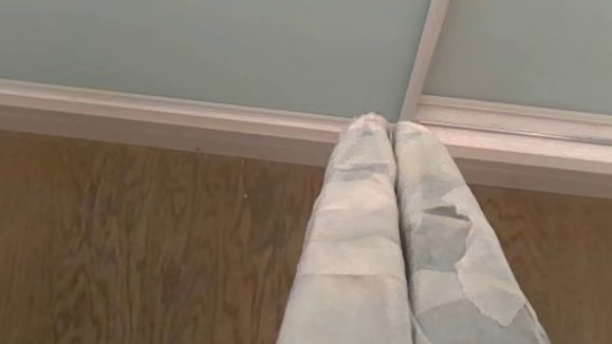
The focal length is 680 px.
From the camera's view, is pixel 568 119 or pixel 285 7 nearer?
pixel 285 7

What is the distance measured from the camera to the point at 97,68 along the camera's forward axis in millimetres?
712

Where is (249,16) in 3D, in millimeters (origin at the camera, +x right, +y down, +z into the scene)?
(-49, -137, 600)

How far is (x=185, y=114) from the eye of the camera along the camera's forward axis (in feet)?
2.473

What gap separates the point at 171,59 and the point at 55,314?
0.295 m

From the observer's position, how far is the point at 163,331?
2.337 ft

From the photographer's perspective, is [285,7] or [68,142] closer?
[285,7]

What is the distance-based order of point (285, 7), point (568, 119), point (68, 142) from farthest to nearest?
1. point (68, 142)
2. point (568, 119)
3. point (285, 7)

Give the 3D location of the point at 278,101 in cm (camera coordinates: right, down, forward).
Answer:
(-2.9, -7.5, 73.1)

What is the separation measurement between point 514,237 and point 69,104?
526 mm

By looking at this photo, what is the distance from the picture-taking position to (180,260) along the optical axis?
29.46 inches

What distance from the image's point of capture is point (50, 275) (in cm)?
73.5

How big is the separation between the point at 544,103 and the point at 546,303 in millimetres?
233

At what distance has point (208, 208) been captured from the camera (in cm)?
77.6

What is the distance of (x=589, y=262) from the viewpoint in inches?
30.28

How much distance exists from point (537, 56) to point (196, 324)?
0.433 m

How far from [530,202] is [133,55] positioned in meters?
0.476

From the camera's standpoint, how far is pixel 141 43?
65.9 centimetres

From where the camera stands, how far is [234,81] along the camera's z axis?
70.1 centimetres

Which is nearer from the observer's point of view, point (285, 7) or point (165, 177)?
point (285, 7)

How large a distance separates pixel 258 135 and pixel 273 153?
0.127 ft

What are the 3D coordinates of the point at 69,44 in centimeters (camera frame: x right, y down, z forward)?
(-23.2, -12.5, 67.3)

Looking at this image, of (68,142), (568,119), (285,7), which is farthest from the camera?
(68,142)
